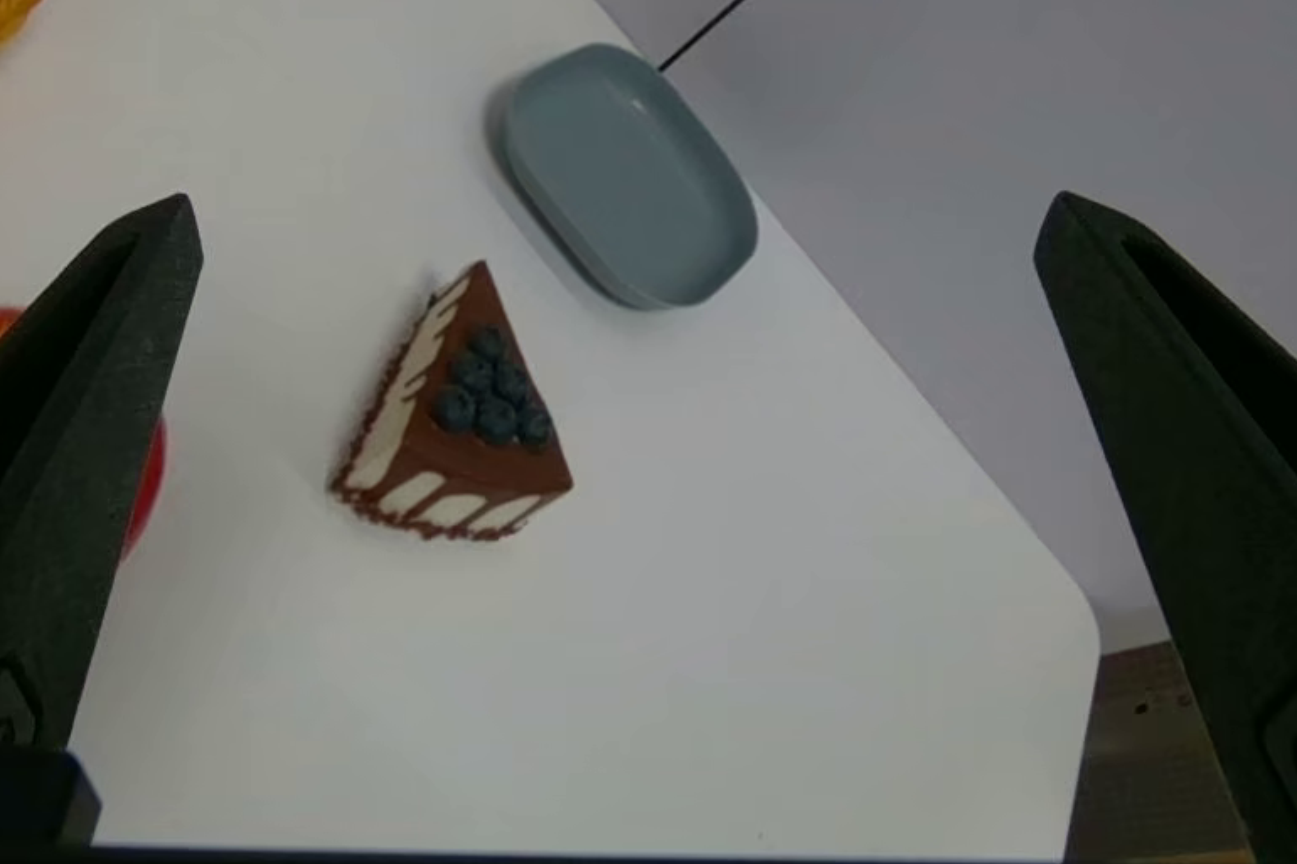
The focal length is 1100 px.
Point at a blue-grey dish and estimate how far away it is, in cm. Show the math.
Location: (627, 179)
Opposite edges: (539, 70), (716, 288)
Size in pixels = √((716 − 539)² + (288 − 70)²) = 281 px
Actual size ≈ 13.5 cm
Distance from the camera = focal length × actual size / size in pixels = 1100 × 13.5 / 281 = 52.8 cm
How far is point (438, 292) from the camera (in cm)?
44.0
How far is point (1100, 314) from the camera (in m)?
0.10
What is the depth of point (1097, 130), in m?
0.50
